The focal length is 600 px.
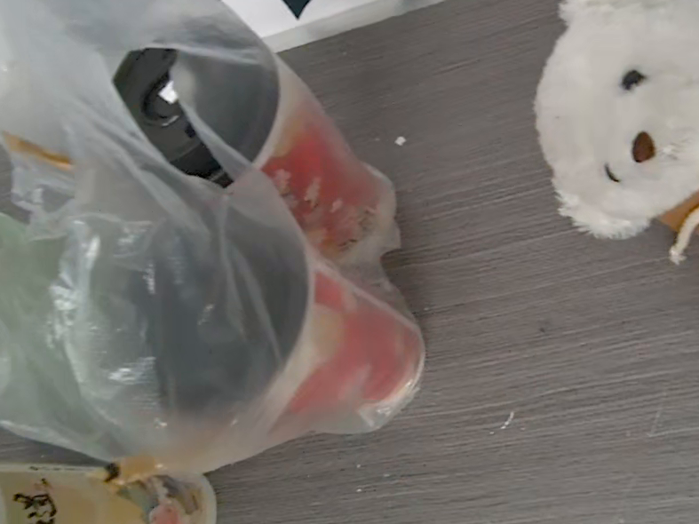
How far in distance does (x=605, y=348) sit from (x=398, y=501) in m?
0.163

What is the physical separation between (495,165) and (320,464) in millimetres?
229

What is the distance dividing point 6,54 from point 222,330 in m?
0.160

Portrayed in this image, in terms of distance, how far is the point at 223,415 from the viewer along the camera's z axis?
23.1 centimetres

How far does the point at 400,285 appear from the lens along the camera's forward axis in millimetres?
435

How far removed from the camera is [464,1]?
0.471 metres

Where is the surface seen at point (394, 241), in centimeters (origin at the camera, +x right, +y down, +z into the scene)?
(3.4, -1.3, 42.3)

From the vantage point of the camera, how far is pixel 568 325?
1.193ft

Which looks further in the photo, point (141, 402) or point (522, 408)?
point (522, 408)

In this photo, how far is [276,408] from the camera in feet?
0.850

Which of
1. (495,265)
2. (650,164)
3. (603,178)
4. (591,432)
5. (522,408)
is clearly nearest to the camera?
(650,164)

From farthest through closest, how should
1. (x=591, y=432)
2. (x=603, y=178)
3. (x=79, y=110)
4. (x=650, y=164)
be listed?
(x=591, y=432)
(x=603, y=178)
(x=650, y=164)
(x=79, y=110)

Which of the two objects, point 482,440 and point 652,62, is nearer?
point 652,62

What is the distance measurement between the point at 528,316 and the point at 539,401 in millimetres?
52

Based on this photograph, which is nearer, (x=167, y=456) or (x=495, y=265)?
(x=167, y=456)

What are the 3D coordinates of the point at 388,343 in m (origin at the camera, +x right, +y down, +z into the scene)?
(0.024, 0.043, 0.342)

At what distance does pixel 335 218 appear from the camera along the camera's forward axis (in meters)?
0.370

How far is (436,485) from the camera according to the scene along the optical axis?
0.384 meters

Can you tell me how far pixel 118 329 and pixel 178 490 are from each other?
26.7 cm

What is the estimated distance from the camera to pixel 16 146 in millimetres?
290

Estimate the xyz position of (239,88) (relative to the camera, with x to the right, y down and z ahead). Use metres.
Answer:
(-0.044, -0.071, 0.284)

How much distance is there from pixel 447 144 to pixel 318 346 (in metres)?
0.226

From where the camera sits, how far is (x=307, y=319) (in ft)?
0.864
